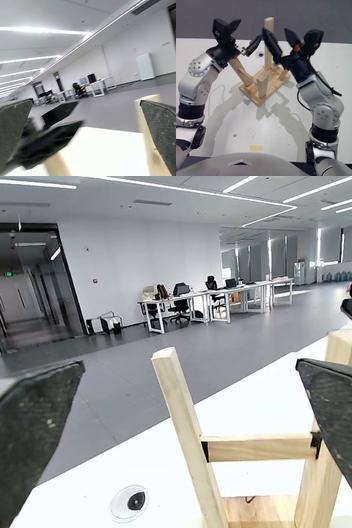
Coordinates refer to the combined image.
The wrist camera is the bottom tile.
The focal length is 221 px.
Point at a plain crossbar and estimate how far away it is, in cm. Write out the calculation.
Location: (258, 447)
Opposite edges: (207, 449), (312, 446)
Span in pixels = sqrt((312 - 207)^2 + (449 - 446)^2) = 105 px
Physical span ≈ 9.0 cm
Depth = focal length * physical span / span in pixels = 221 * 9.0 / 105 = 18.9 cm
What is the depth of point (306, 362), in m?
0.09
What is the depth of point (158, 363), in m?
0.17
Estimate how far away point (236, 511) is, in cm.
29.6
